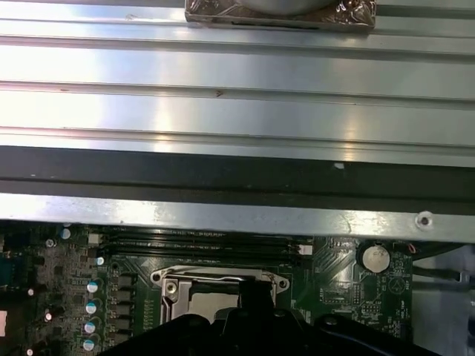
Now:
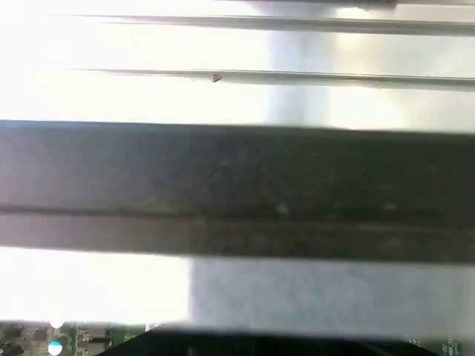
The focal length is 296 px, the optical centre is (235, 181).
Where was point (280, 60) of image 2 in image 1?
[273, 80]
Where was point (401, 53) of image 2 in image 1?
[374, 75]
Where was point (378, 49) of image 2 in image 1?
[354, 71]
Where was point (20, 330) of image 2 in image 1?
[62, 295]
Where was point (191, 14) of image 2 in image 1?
[199, 41]
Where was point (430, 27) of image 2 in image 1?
[397, 54]
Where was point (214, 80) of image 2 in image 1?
[217, 95]
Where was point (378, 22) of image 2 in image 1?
[354, 49]
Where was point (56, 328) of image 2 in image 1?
[90, 294]
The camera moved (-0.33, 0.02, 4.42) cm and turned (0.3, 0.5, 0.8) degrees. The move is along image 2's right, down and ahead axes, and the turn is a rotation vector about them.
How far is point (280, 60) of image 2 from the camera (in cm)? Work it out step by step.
In image 1: (273, 80)
Lens distortion: small
Corrected for the turn = (273, 80) rotated by (-0.3, -0.5, -0.8) degrees = (269, 81)
Shift in y = 81 − 60 = 21 px
Pixels from centre = 81 − 181 = -100 px
Depth = (focal length × move down − pixels from centre × move ahead) / shift = (296 × 0.02 − (-100) × 4.42) / 21 = (5.92 − (-442)) / 21 = 447.92 / 21 = 21.3 cm
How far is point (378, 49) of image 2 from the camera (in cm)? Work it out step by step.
In image 1: (354, 71)
Lens distortion: small
Corrected for the turn = (354, 71) rotated by (-0.3, -0.5, -0.8) degrees = (349, 72)
Shift in x = 349 − 378 = -29 px
Pixels from centre = 349 − 235 = 114 px
Depth = (focal length × move right − pixels from centre × move ahead) / shift = (296 × (-0.33) − 114 × 4.42) / (-29) = (-97.68 − 503.88) / (-29) = -601.56 / (-29) = 20.7 cm
